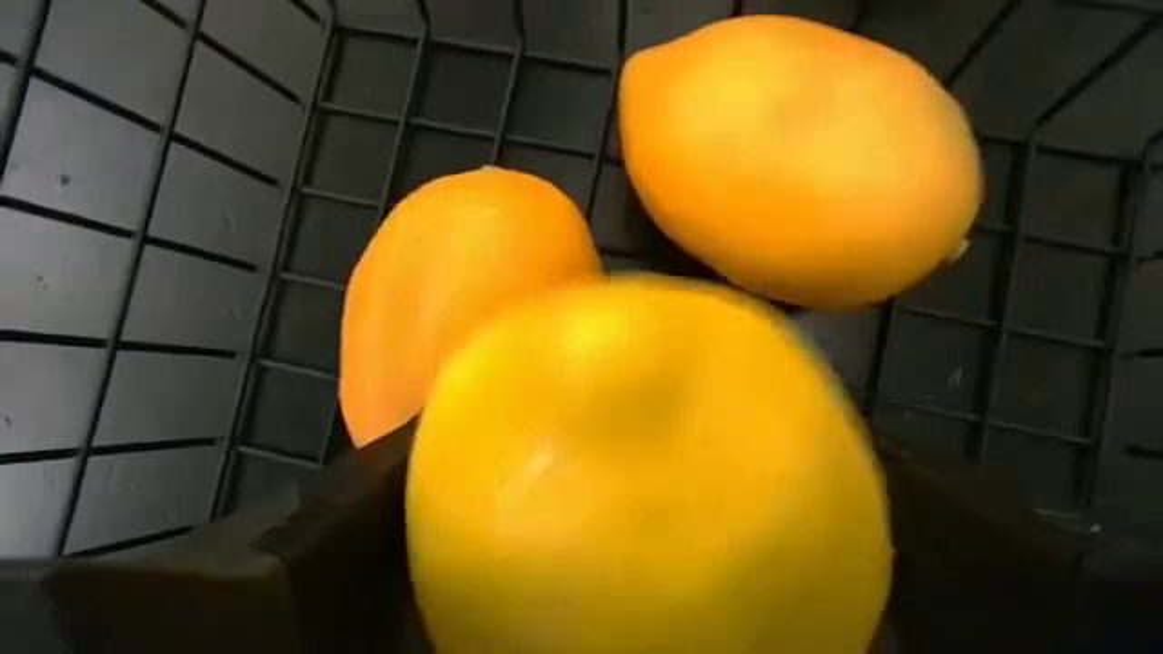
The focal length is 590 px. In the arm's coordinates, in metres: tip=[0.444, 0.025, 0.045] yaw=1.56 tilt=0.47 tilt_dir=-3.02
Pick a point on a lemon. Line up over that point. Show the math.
Lemon: pixel (647, 475)
Going straight down, the gripper lands at: (640, 434)
Offset right in the image ≈ 0.000 m
Offset up in the image ≈ -0.002 m
Image right, in the arm's axes = (cos(yaw), sin(yaw)) = (cos(1.56), sin(1.56)) = (0.011, 1.000)
Image up, in the arm's axes = (-sin(yaw), cos(yaw)) = (-1.000, 0.011)
Move = offset right * image right + offset up * image up = 0.000 * (0.011, 1.000) + (-0.002) * (-1.000, 0.011) = (0.002, 0.000) m
Goal = tip + move = (0.444, 0.025) + (0.002, 0.000) = (0.446, 0.025) m
Distance to move = sqrt(0.002^2 + 0.000^2) = 0.002 m
Already lined up (within 0.02 m)? 0.002 < 0.02, so yes
